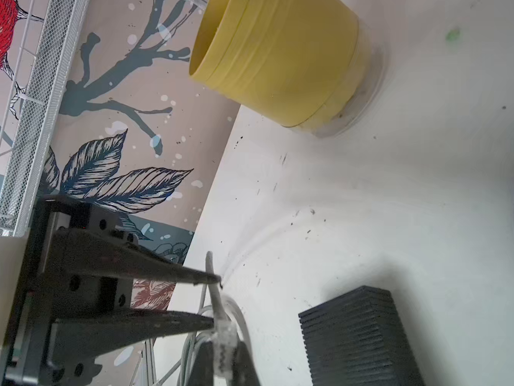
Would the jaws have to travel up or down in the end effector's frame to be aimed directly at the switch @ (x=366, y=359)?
down
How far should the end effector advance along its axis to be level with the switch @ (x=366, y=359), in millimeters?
approximately 40 mm
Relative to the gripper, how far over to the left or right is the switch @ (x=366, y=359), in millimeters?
89 mm right
